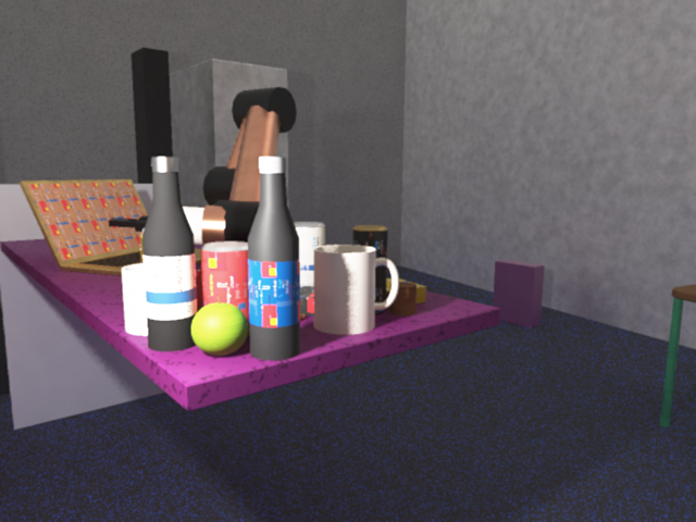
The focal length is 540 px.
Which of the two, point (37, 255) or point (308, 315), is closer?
point (308, 315)

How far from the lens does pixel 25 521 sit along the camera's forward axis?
1.27 m

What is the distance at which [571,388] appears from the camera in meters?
2.09

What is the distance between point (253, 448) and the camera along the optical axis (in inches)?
63.65

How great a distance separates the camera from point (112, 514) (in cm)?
130.0

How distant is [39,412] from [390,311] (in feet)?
4.82

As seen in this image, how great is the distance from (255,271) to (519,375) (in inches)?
72.83

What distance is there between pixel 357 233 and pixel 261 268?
236 mm

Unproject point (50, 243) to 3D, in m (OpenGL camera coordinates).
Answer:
(-0.641, 0.039, -1.169)

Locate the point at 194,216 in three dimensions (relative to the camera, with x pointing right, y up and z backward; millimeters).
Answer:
(-264, 76, -932)

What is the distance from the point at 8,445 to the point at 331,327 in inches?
55.65

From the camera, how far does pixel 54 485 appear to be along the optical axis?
1.42 m

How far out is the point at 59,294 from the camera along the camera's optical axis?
1.01 m

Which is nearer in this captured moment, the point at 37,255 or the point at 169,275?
the point at 169,275

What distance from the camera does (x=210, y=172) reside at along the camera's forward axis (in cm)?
119.4

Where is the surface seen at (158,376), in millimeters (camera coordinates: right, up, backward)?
(-217, -132, -619)

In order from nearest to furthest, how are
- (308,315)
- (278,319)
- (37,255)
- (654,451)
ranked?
(278,319) → (308,315) → (37,255) → (654,451)

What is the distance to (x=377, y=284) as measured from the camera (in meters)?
0.82

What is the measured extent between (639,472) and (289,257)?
138.2cm

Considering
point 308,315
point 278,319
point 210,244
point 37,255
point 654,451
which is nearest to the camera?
point 278,319

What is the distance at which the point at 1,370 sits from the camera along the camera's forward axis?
197.6 cm

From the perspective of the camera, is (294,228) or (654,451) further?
(654,451)

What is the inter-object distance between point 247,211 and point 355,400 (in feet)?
4.00
